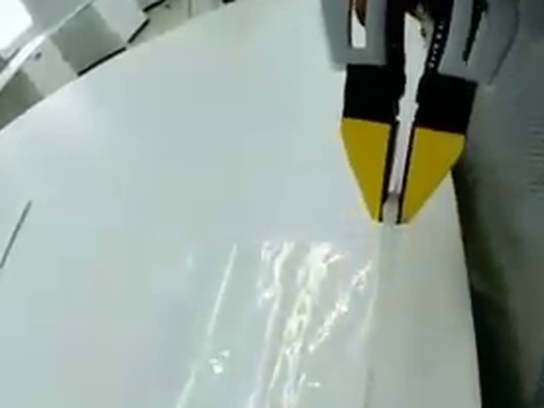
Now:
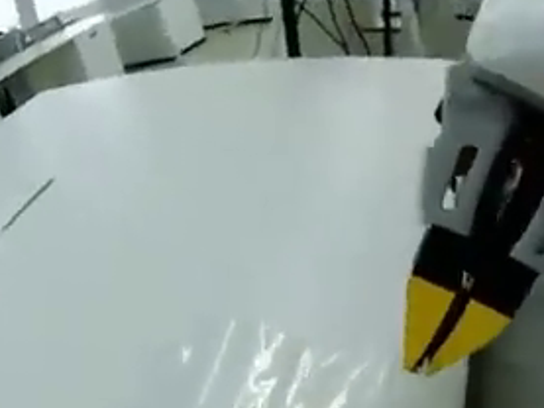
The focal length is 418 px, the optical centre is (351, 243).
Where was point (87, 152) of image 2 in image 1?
[56, 162]
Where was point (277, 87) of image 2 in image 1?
[218, 34]
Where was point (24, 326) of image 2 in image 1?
[40, 345]
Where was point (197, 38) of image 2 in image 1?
[140, 22]
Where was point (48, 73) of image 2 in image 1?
[6, 109]
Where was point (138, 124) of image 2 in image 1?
[96, 118]
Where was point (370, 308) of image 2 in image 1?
[351, 210]
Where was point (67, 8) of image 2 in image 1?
[6, 44]
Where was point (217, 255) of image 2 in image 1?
[193, 209]
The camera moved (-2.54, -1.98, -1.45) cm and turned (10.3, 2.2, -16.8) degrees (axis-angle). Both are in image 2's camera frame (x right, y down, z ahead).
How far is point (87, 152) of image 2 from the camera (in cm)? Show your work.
In image 1: (56, 162)
Lens distortion: too large to triangulate
Depth by eye ~ 55.7 cm
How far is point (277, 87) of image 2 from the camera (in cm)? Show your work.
In image 1: (218, 34)
Lens distortion: too large to triangulate
Depth by eye ~ 65.3 cm
